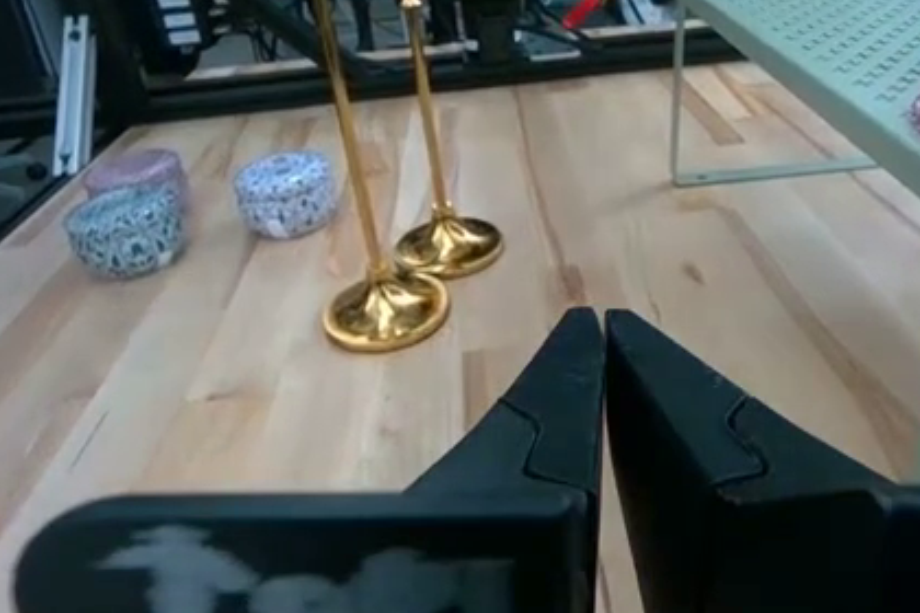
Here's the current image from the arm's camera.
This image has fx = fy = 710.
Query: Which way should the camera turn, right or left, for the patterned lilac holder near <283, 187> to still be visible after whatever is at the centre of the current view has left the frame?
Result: Left.
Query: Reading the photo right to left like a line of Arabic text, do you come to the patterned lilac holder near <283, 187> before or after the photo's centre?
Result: After.
